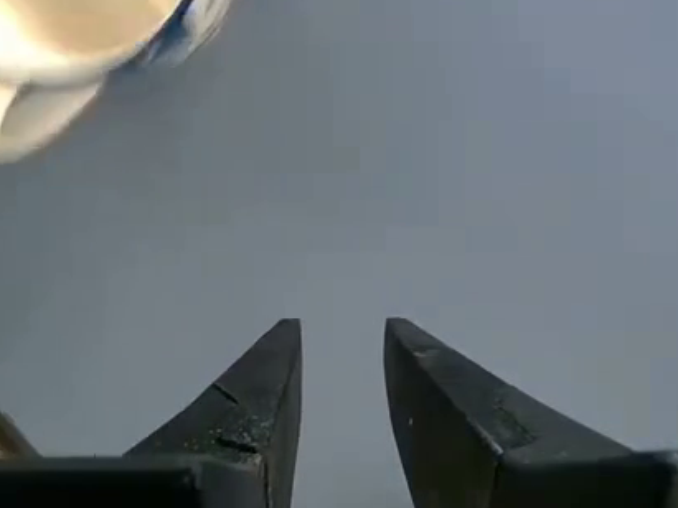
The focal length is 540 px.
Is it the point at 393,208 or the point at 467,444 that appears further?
the point at 393,208

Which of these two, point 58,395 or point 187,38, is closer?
point 187,38

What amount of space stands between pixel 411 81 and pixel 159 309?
15.5 cm

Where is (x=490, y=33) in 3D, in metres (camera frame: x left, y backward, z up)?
(-0.064, -0.231, 0.093)

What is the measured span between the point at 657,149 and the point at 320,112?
155 millimetres

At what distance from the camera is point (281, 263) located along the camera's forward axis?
0.825ft

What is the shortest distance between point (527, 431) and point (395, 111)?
0.191 m

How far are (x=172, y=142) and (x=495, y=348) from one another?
0.185m

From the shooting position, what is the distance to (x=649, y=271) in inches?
10.68

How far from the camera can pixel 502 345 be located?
0.276 metres

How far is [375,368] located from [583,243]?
0.384 feet

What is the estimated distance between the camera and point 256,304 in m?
0.256

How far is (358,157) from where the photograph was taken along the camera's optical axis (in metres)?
0.241

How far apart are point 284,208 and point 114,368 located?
11.7 centimetres

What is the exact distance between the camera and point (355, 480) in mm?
292

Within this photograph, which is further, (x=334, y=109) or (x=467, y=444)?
(x=334, y=109)

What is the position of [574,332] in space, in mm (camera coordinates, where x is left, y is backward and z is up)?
(-119, -277, -40)

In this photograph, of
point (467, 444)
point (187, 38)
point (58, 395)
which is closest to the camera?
point (467, 444)

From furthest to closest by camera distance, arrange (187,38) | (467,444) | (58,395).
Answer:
(58,395) > (187,38) > (467,444)

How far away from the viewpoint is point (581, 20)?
0.234 metres

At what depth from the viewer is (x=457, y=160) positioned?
246 mm

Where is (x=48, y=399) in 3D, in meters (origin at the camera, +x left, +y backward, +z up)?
(0.146, -0.260, -0.074)

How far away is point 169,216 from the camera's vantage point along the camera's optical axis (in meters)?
0.240
